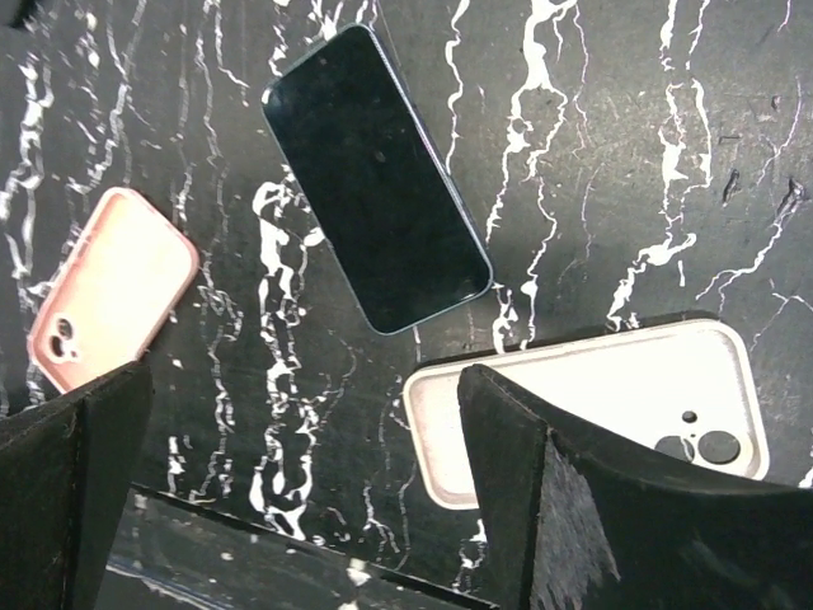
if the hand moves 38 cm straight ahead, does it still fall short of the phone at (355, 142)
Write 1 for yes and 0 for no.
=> 0
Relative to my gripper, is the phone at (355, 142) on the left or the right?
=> Right
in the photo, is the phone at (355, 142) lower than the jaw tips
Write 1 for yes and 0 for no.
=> 0
